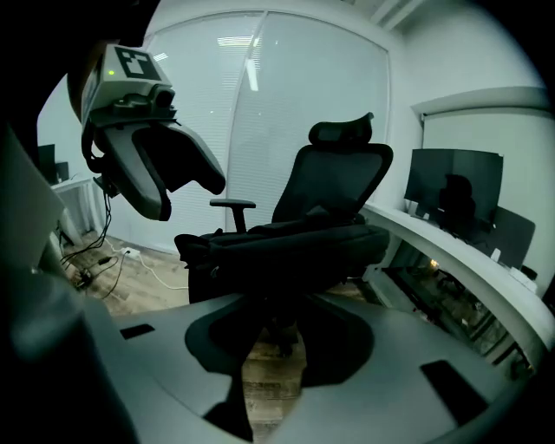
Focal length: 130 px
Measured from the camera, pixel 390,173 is 91.7 cm away.
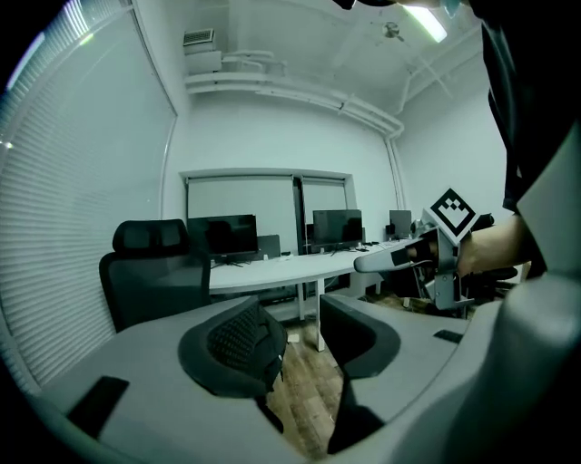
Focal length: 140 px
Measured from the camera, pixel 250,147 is 154.7 cm away.
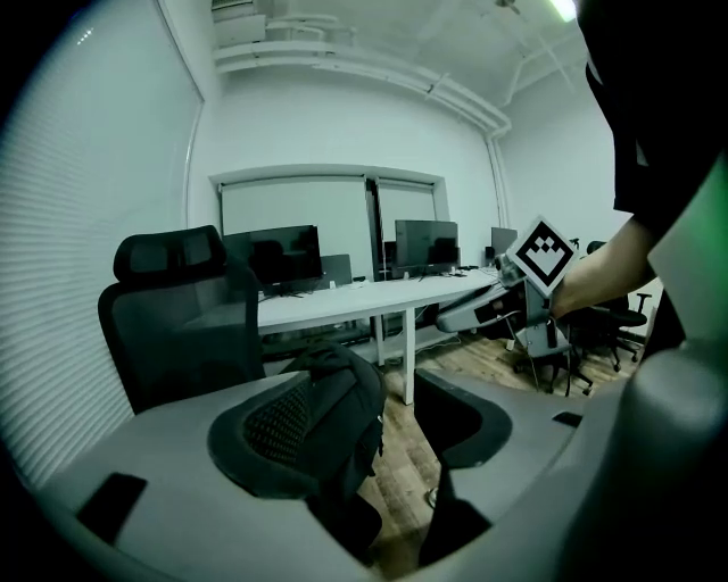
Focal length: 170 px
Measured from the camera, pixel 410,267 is 141.9 cm away.
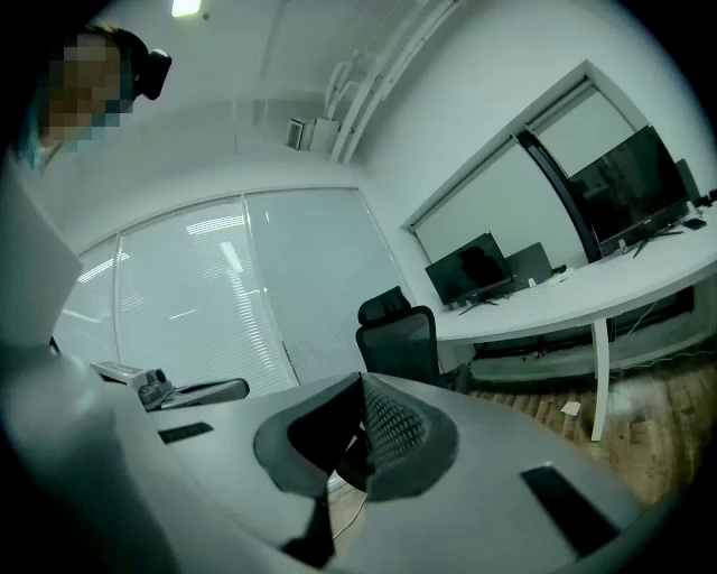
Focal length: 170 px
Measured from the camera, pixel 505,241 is 114.7 cm away.
